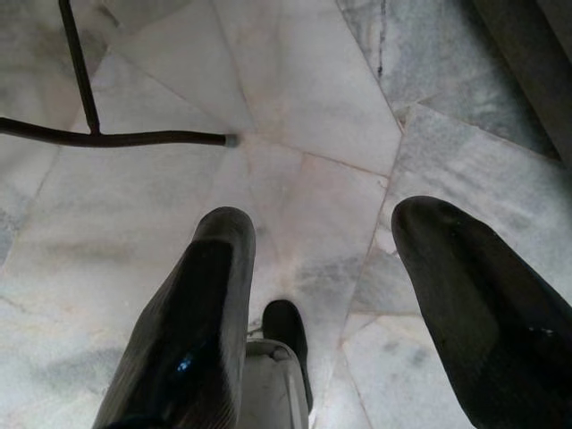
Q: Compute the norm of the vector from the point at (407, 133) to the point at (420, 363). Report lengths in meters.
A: Roughly 0.412 m
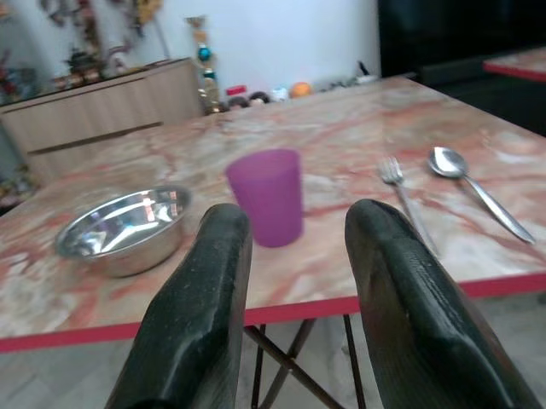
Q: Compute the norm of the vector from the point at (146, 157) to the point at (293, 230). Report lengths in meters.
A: Roughly 0.556 m
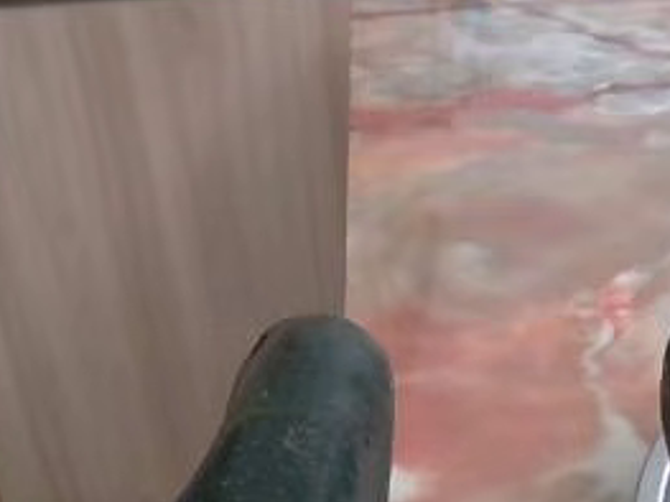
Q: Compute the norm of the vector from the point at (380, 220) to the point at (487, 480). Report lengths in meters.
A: Roughly 0.174 m
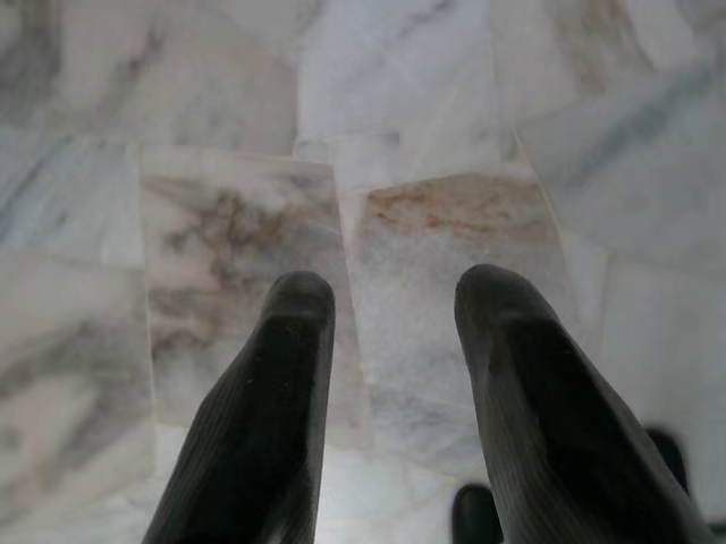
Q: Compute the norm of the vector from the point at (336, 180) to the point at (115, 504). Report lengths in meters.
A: Roughly 0.570 m
